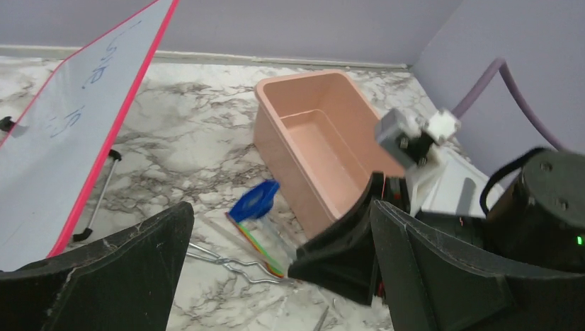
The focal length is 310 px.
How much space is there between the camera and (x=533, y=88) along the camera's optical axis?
0.725 m

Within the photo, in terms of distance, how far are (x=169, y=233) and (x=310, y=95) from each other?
0.541 metres

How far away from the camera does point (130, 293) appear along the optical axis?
0.298ft

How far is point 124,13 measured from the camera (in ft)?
1.934

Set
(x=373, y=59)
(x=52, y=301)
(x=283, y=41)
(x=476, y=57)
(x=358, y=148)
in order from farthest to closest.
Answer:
1. (x=373, y=59)
2. (x=476, y=57)
3. (x=283, y=41)
4. (x=358, y=148)
5. (x=52, y=301)

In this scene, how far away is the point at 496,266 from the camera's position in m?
0.067

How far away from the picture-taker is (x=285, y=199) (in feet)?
1.909

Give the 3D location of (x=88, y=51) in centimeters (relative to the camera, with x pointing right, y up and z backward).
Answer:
(-33.4, 18.7, -50.6)

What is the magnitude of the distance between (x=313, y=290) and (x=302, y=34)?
0.599 m

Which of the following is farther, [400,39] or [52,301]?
[400,39]

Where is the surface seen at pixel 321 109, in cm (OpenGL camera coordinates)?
(6.4, 12.3, -68.1)

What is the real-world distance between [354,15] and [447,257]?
811 millimetres

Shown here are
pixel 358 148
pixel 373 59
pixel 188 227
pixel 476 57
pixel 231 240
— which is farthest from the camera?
pixel 373 59

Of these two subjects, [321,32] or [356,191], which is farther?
[321,32]

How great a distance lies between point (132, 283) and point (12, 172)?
388 mm

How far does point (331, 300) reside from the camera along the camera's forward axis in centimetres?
51.0

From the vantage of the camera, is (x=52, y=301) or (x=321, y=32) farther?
(x=321, y=32)

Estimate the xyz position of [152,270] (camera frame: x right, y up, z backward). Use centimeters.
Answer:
(-4.8, -3.6, -10.5)

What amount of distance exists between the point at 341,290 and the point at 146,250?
0.216 metres

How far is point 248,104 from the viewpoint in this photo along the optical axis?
68.4 centimetres

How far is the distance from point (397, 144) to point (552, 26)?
751 mm

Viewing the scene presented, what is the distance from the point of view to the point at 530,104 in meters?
0.735

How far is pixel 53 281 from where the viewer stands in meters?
0.062
